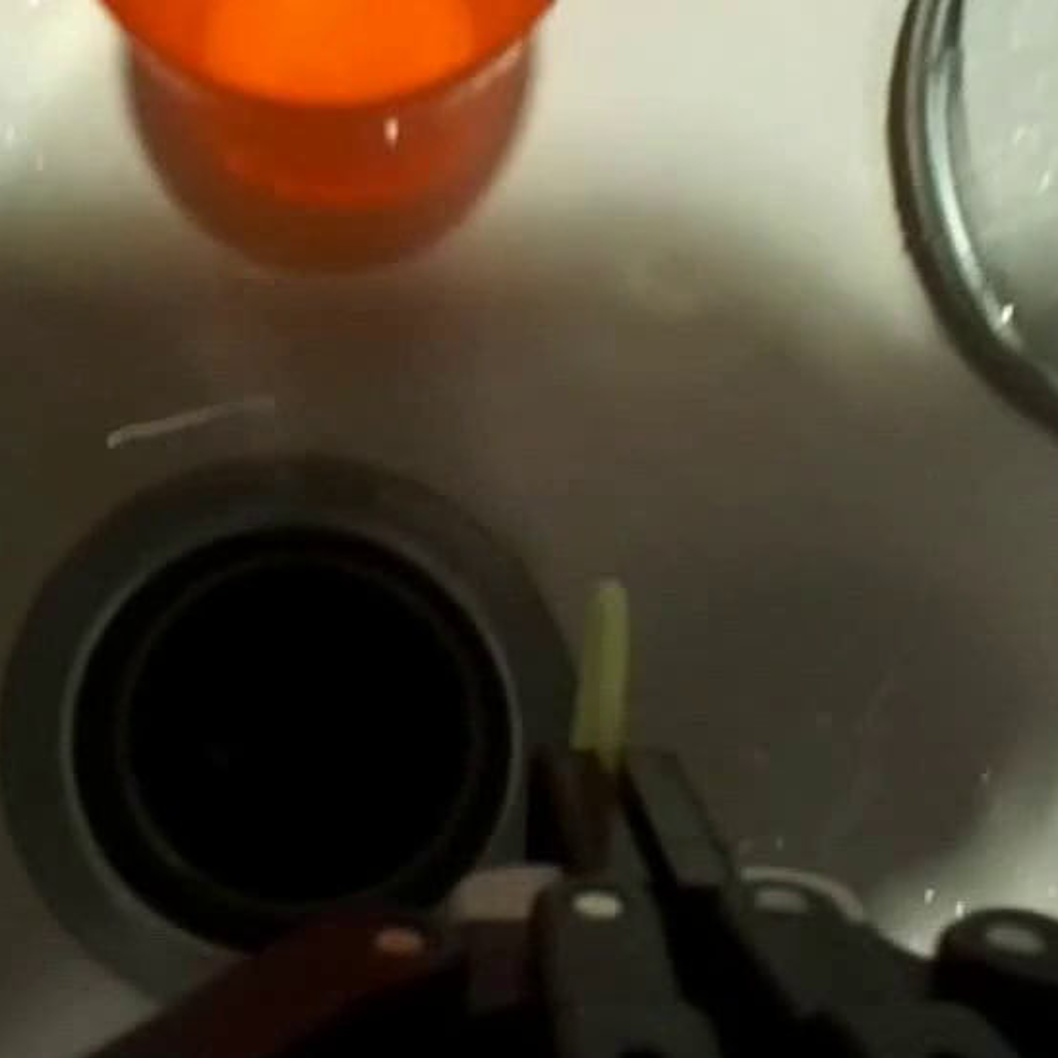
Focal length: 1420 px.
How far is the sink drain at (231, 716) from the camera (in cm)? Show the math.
True size ≈ 11.1 cm
Endpoints: (5, 793), (544, 611)
Size in the image = √((544 - 5)² + (793 - 611)²) = 569 px
Depth = focal length · true size / size in the image = 1420 · 11.1 / 569 = 27.7 cm
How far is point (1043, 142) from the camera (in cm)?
26.0
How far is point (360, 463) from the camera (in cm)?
27.3
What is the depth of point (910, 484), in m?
0.269
